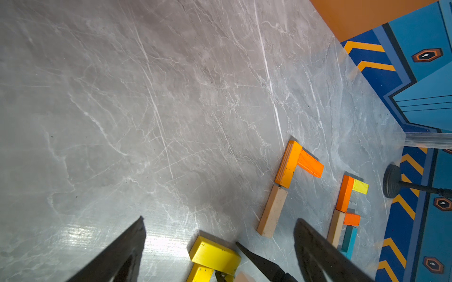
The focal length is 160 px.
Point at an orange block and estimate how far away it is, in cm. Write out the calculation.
Location: (347, 180)
Endpoints: (341, 211), (349, 176)
Size in pixels = √((349 - 341)² + (211 - 176)²) = 36 px
Physical size ≈ 8.9 cm
Depth = focal length × physical size / size in pixels = 160 × 8.9 / 36 = 39.6 cm
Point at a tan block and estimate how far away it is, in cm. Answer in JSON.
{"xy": [278, 194], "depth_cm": 30.1}
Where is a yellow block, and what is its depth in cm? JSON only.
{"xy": [207, 254], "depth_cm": 23.9}
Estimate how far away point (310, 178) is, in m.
0.365
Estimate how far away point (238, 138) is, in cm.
27.0
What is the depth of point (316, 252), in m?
0.077
